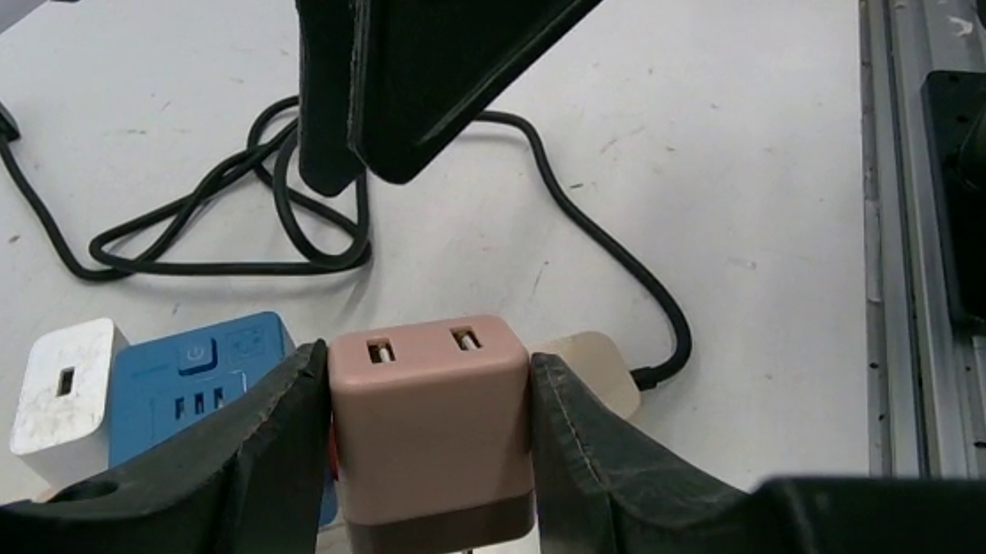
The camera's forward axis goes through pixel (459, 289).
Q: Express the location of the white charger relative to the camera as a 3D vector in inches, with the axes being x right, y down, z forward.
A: (-5.2, 1.8, 8.9)
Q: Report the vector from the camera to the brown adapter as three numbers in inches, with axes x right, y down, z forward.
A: (-0.2, 0.8, 5.2)
